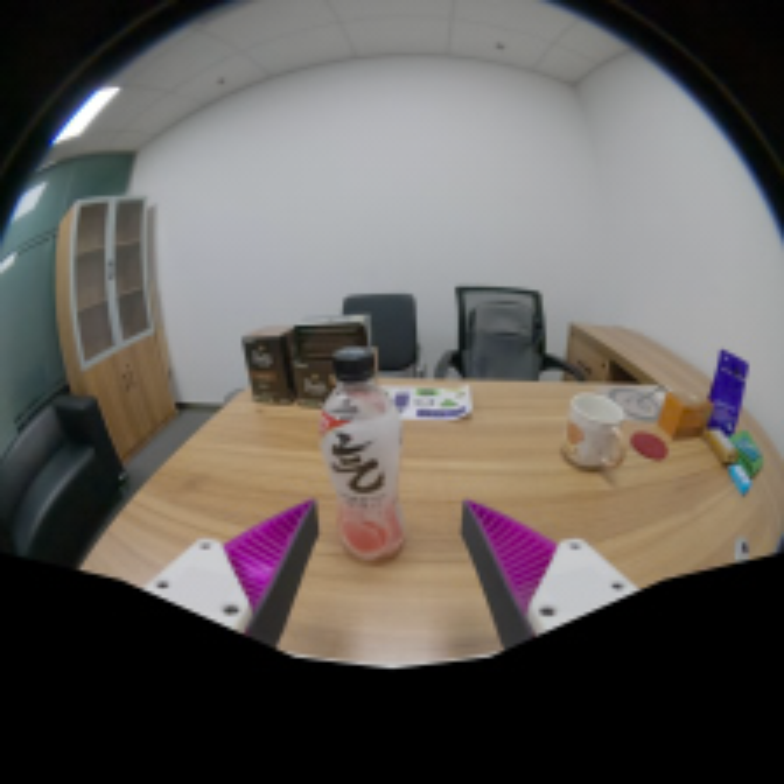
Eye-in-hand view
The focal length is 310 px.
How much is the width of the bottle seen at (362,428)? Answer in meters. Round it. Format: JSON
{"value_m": 0.05}
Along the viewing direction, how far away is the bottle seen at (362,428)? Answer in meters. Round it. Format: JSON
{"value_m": 0.21}
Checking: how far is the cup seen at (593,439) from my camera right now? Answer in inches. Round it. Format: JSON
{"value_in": 14}
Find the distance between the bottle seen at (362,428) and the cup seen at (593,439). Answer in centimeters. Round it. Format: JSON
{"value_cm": 33}
